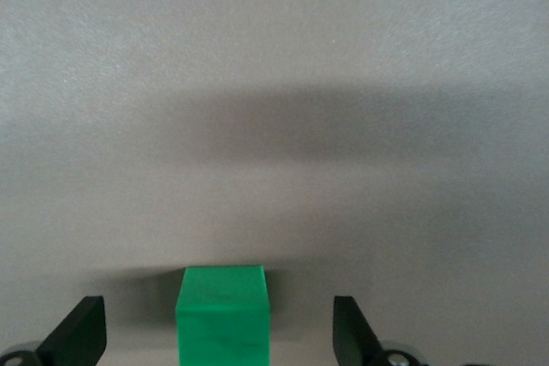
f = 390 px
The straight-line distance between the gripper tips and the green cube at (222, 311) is 3 centimetres.
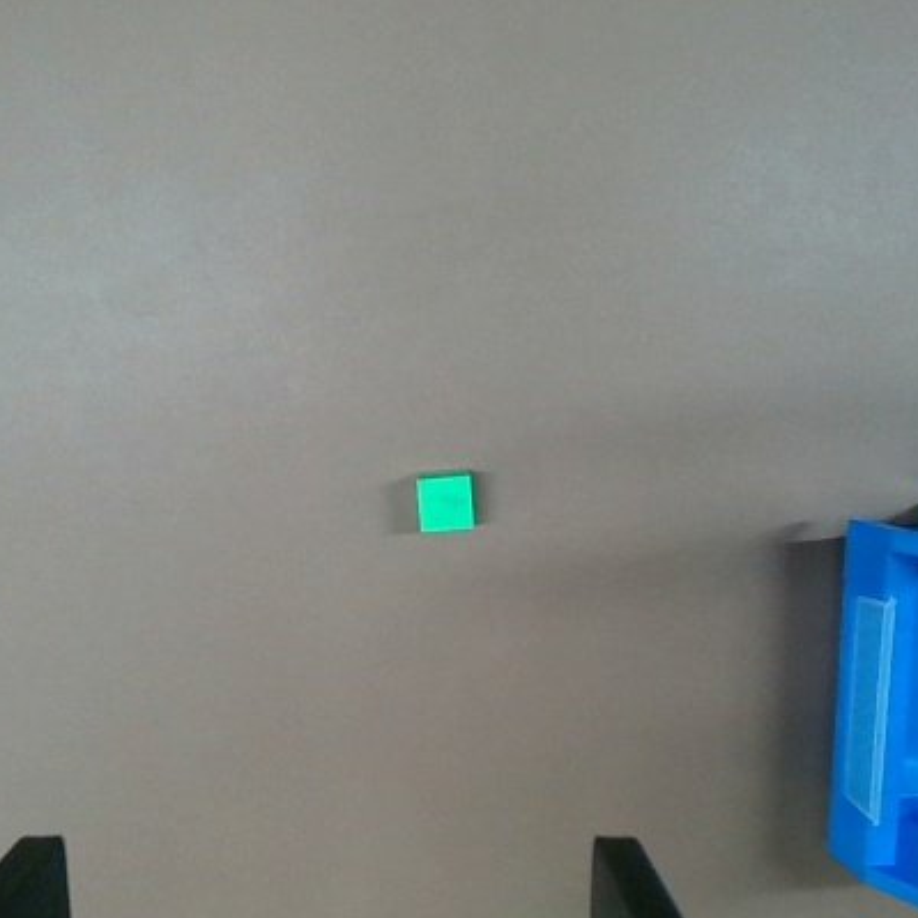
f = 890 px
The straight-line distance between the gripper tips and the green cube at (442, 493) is 45 centimetres.
